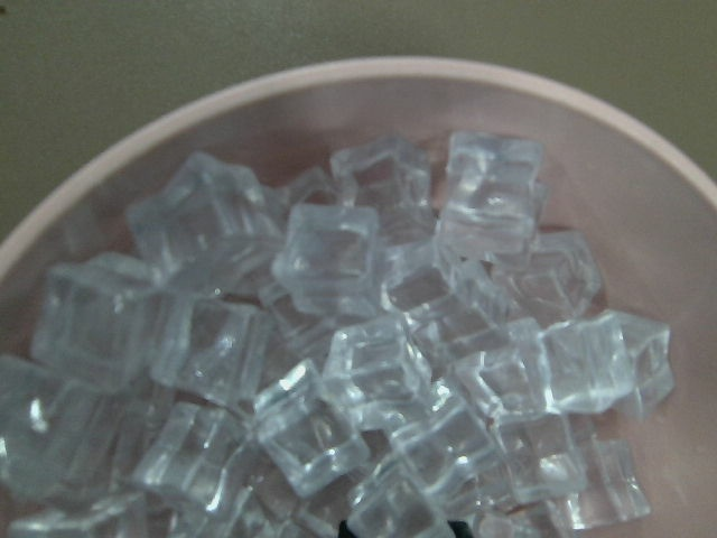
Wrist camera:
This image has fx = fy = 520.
In terms of distance to the camera, which is greater: the spot at pixel (328,495) or the spot at pixel (478,49)?

the spot at pixel (478,49)

Quick one: the spot at pixel (378,421) nearer the lens than the spot at pixel (356,57)?

yes

At what distance from the camera does the spot at pixel (169,521) appear?

13.8 cm

Need depth of the spot at pixel (578,209) from the camera.

14.3 cm

How far apart are the spot at pixel (378,421) and the spot at pixel (356,57) in real space, point to point?

12.8 cm

What's the 3D distance the spot at pixel (578,209) to the spot at pixel (328,495)?

10.6 cm

